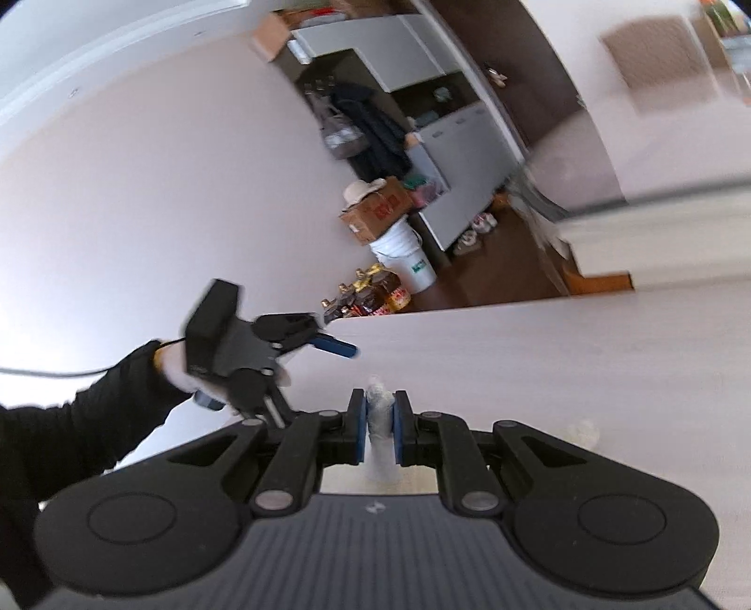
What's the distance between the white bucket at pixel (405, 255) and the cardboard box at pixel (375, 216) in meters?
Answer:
0.33 m
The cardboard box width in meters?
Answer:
0.24 m
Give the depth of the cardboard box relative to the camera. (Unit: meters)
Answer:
2.09 m
